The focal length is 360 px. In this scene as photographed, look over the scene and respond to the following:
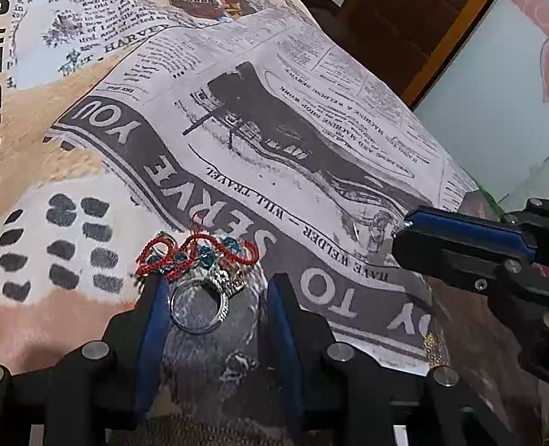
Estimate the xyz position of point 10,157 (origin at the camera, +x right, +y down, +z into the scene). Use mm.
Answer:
(-137, -32, 147)

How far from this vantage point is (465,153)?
109.2 centimetres

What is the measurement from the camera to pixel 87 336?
0.10 meters

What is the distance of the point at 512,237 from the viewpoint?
0.387 feet

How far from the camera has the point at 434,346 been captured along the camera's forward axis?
0.12 meters

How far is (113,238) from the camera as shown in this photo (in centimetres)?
12.1

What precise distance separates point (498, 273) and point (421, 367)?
43mm

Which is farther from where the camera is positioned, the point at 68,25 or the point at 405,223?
the point at 68,25

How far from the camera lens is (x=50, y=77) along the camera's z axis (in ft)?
0.59

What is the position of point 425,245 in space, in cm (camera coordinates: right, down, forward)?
(5.8, 0.9, 12.7)

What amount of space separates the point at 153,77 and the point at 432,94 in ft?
4.03

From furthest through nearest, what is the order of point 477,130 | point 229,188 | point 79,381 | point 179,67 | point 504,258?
point 477,130
point 179,67
point 229,188
point 504,258
point 79,381

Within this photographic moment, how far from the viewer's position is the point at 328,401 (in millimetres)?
72

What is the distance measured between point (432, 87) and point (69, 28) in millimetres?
1224

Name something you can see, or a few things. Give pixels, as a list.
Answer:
- silver ring (197, 309)

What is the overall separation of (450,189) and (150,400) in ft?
0.84

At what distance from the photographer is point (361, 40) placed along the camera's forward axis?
6.183 feet

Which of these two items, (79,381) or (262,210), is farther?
(262,210)
